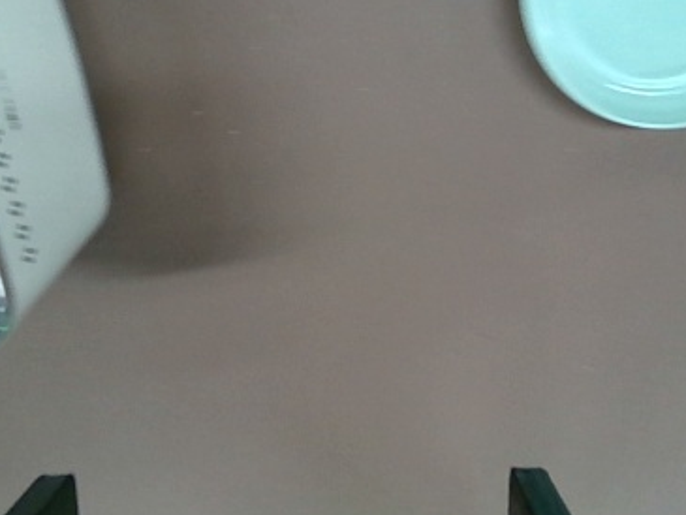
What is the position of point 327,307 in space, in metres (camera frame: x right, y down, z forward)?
(-0.011, 0.037, 0.562)

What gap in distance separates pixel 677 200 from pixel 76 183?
41.2cm

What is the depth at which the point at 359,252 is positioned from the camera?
1.777 ft

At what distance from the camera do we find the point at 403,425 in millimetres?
607

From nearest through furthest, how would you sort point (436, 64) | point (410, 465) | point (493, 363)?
point (436, 64) → point (493, 363) → point (410, 465)

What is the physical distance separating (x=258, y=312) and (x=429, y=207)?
0.154m

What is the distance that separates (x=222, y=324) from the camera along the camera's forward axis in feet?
1.866

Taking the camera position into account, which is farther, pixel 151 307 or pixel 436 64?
pixel 151 307

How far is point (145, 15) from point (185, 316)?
0.226 m

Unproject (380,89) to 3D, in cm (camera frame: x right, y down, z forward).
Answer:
(2.6, -11.5, 48.9)

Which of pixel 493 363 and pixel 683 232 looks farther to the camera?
pixel 493 363

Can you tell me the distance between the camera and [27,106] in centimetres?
39.1

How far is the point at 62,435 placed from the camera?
61.6cm

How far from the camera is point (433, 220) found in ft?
1.738

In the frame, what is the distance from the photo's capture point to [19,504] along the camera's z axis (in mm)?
138

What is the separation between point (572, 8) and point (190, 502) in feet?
1.647

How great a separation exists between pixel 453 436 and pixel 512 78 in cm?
29.8

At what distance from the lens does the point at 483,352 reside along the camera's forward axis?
1.889ft

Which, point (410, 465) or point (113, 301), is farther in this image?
point (410, 465)

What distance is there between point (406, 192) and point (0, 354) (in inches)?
13.66

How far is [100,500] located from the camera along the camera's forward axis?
64.5cm

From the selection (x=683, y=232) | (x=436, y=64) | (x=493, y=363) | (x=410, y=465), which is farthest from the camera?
(x=410, y=465)

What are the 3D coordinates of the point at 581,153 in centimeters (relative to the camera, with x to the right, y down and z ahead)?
(16.7, -7.3, 50.6)
